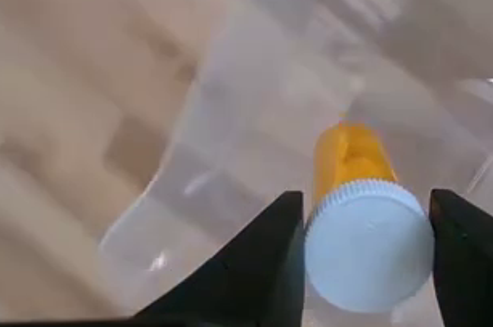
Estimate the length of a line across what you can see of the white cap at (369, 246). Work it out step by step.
Real size ≈ 2.5 cm
Edges: (369, 180), (369, 311)
Size in the image = 311 - 180 = 131 px
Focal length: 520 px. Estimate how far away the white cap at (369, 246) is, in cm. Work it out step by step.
Distance = focal length · real size / size in the image = 520 · 2.5 / 131 = 9.9 cm
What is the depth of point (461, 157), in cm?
24.8
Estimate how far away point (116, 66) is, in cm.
28.9
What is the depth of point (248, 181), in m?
0.28
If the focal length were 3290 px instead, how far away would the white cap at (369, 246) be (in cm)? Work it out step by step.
Distance = focal length · real size / size in the image = 3290 · 2.5 / 131 = 62.8 cm
